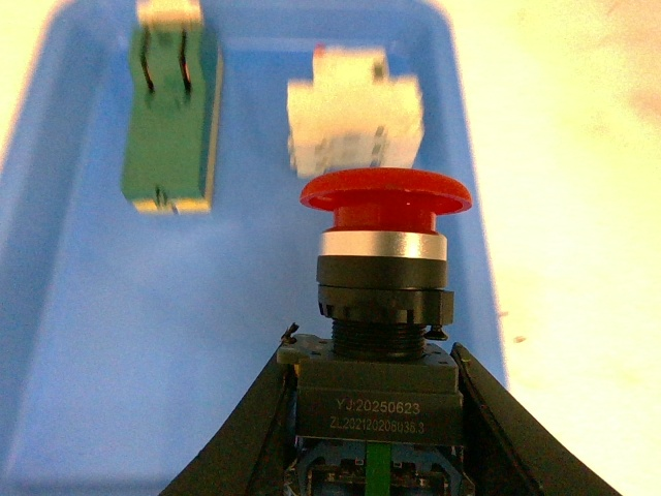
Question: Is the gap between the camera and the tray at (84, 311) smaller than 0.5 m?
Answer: Yes.

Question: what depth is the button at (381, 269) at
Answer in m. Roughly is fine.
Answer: 0.08 m.

